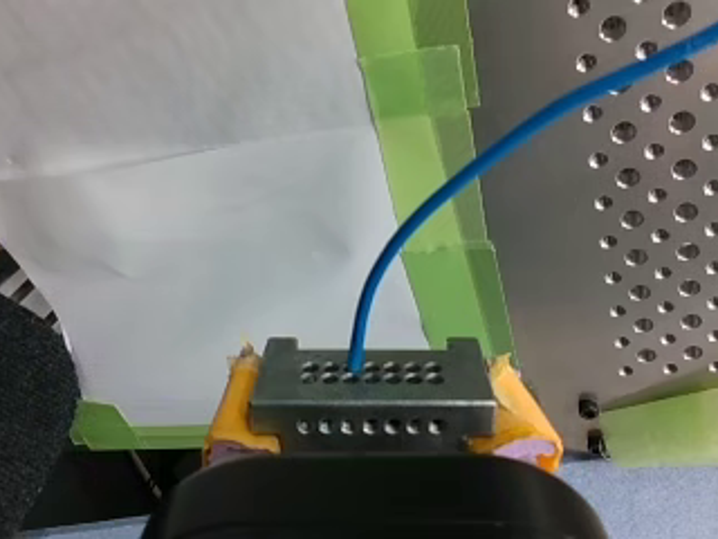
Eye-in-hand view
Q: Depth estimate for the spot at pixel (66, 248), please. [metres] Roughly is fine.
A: roughly 0.40 m
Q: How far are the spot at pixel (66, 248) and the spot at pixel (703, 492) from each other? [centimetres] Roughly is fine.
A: roughly 40 cm
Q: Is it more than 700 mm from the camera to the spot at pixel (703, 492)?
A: nope
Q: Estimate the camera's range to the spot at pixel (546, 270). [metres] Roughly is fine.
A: roughly 0.31 m
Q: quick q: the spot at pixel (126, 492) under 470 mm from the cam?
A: nope
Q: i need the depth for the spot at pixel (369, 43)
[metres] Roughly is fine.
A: roughly 0.26 m
